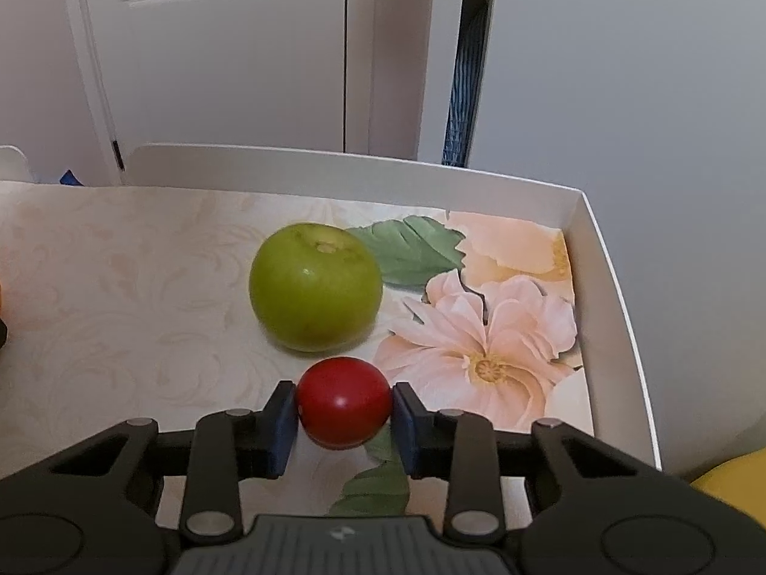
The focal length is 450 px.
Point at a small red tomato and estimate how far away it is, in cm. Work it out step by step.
Pixel: (344, 402)
Endpoints: (335, 357), (354, 448)
Apparent size = sqrt((354 - 335)**2 + (448 - 357)**2) = 93 px
Real size ~ 2.9 cm
Distance from the camera = focal length * real size / apparent size = 450 * 2.9 / 93 = 14.0 cm
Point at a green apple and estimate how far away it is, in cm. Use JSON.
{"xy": [315, 286], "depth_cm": 16.4}
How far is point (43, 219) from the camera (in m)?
0.261
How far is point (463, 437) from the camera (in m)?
0.087
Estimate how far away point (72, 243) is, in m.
0.243
